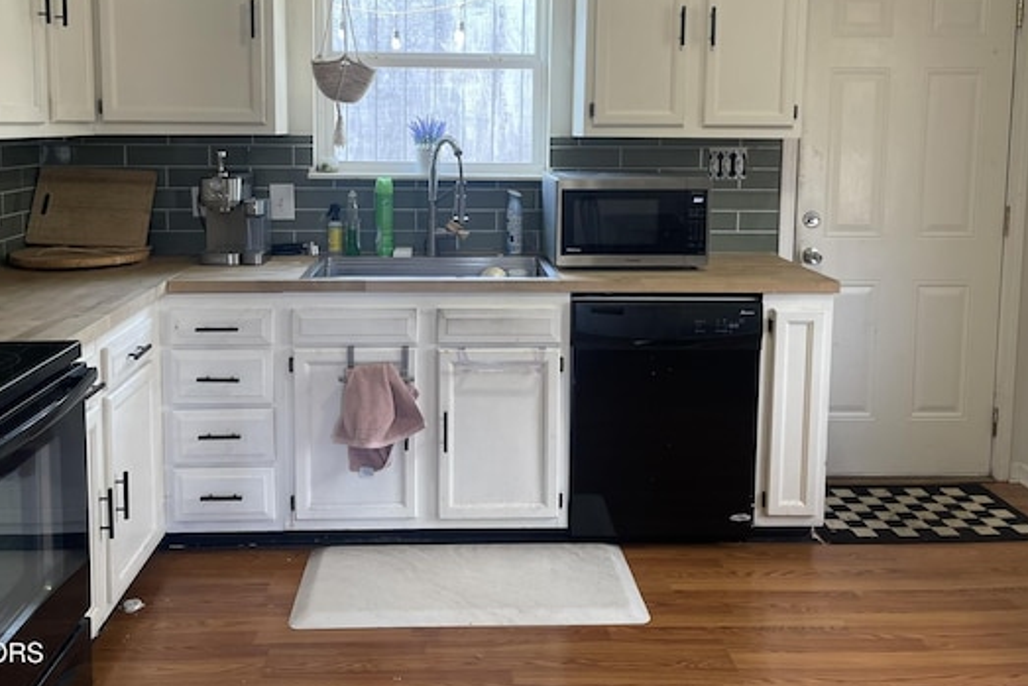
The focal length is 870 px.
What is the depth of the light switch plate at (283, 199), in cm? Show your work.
Edges: (282, 183), (282, 221)
Actual size ≈ 14.4 cm
Size in the image = 221 - 183 = 38 px
Distance from the camera = focal length * actual size / size in the image = 870 * 14.4 / 38 = 329.7 cm
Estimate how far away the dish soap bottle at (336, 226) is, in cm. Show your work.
Edges: (335, 203), (335, 255)
Actual size ≈ 19.1 cm
Size in the image = 255 - 203 = 52 px
Distance from the camera = focal length * actual size / size in the image = 870 * 19.1 / 52 = 319.6 cm
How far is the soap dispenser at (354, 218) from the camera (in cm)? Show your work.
Edges: (353, 190), (353, 255)
Actual size ≈ 24.3 cm
Size in the image = 255 - 190 = 65 px
Distance from the camera = focal length * actual size / size in the image = 870 * 24.3 / 65 = 325.2 cm
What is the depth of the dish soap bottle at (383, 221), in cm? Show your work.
Edges: (383, 176), (384, 256)
Actual size ≈ 29.7 cm
Size in the image = sqrt((384 - 383)^2 + (256 - 176)^2) = 80 px
Distance from the camera = focal length * actual size / size in the image = 870 * 29.7 / 80 = 323.0 cm
